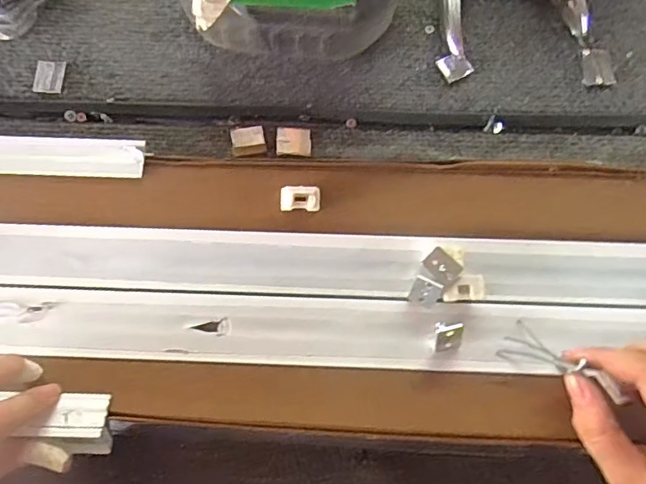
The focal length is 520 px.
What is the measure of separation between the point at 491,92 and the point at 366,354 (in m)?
0.20

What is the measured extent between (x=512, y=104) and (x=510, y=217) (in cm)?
8.7

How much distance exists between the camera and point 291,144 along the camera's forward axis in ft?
1.17

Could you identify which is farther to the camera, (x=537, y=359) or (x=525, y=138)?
(x=525, y=138)

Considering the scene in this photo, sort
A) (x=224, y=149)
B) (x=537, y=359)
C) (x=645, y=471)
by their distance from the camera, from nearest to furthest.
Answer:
(x=645, y=471) → (x=537, y=359) → (x=224, y=149)

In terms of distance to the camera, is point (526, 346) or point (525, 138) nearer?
point (526, 346)

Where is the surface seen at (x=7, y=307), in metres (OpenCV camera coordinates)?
(-0.194, 0.040, 0.299)

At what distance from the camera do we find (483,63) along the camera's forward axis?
381 mm

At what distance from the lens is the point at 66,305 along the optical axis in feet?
1.00

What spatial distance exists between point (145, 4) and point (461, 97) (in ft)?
0.79

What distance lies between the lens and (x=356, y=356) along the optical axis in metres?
0.32

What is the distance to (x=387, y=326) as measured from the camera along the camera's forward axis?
323mm

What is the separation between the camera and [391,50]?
376 mm

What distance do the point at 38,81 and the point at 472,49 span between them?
0.31 m

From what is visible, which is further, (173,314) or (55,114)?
(55,114)

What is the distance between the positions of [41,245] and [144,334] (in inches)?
3.43

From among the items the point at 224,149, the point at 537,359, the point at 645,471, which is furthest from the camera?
the point at 224,149

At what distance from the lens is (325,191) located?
13.04 inches

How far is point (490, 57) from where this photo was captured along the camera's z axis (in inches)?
15.07

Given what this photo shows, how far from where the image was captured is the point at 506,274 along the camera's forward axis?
0.33 metres

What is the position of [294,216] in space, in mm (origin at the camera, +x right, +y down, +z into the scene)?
(-18, -17, 328)

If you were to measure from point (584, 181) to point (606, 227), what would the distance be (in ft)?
0.11

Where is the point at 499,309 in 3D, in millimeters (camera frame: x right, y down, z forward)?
(107, 41, 327)
